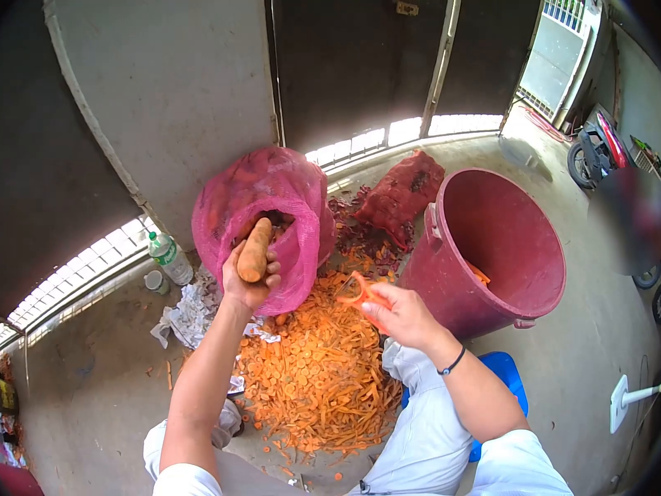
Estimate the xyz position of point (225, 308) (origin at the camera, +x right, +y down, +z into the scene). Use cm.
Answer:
(-18.1, 10.5, 40.3)

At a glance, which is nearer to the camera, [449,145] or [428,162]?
[428,162]

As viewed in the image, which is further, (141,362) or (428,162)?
(428,162)

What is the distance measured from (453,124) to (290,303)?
66.09 inches

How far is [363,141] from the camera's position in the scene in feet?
4.071

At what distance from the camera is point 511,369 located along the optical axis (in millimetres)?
505

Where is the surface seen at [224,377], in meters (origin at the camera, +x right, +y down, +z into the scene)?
(-0.167, 0.208, 0.342)

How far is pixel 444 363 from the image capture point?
31.8 centimetres

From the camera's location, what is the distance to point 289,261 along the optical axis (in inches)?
29.31

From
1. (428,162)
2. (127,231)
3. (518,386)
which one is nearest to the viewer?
(518,386)

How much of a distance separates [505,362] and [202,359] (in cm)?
71.0

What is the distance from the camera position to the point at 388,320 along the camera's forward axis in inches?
13.93

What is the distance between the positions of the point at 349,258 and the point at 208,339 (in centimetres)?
75.6

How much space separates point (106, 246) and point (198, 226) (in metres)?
0.654

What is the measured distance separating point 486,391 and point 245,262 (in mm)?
440

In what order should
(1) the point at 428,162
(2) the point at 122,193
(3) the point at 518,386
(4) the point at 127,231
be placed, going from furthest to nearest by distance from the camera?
(1) the point at 428,162
(4) the point at 127,231
(2) the point at 122,193
(3) the point at 518,386

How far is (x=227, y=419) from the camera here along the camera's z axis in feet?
1.678

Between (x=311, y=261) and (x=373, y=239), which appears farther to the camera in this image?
(x=373, y=239)

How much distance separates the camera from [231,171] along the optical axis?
2.338 ft

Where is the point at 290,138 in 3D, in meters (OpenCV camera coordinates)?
(-0.163, -0.459, 0.987)

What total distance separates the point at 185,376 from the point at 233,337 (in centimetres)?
10.8

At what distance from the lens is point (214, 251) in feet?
2.152

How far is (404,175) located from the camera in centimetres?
119.3
